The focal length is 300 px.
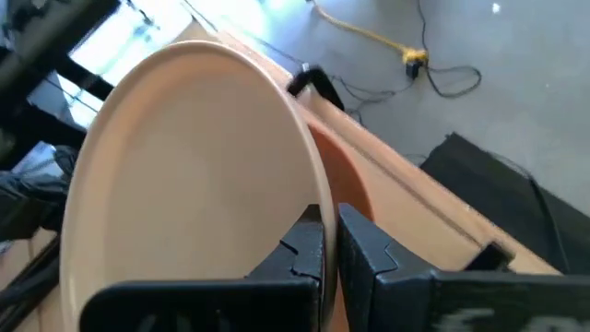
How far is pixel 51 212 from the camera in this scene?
435 millimetres

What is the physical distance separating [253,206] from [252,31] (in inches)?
80.65

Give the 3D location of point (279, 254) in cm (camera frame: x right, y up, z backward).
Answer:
(-0.5, -2.0, -6.8)

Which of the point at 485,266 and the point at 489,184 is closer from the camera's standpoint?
the point at 485,266

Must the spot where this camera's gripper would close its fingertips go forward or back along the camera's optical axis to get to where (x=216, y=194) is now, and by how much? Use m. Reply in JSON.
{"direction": "forward", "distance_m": 0.046}

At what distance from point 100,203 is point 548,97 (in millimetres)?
1404

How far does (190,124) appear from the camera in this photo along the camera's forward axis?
0.164m

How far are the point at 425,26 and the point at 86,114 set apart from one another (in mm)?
1435

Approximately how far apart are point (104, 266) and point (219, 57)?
0.146 metres

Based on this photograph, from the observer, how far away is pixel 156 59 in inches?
6.16

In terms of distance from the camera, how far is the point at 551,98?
1.088 meters

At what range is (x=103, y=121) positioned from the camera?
0.179 metres

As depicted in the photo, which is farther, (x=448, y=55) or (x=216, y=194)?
(x=448, y=55)

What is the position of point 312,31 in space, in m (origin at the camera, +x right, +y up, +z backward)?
(0.063, 0.780, -1.730)

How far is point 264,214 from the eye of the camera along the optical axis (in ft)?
0.438

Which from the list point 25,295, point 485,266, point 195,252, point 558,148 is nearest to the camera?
point 485,266

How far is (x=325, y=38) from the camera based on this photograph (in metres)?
1.666

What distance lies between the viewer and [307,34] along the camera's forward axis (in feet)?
5.711

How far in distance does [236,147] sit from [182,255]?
0.069m

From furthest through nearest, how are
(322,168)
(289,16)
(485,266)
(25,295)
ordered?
(289,16) → (25,295) → (485,266) → (322,168)

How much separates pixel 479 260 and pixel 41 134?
0.882 m

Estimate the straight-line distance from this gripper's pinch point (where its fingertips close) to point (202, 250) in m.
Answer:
0.082

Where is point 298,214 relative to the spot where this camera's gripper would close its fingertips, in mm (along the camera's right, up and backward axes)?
(-12, -1, -10)

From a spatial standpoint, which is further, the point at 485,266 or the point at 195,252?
the point at 195,252

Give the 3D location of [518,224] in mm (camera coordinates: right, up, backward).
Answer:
(407, -109, -555)

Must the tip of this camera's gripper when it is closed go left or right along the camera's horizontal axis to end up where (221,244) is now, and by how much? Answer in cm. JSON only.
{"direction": "left", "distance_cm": 5.0}

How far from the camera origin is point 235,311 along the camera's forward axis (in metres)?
0.036
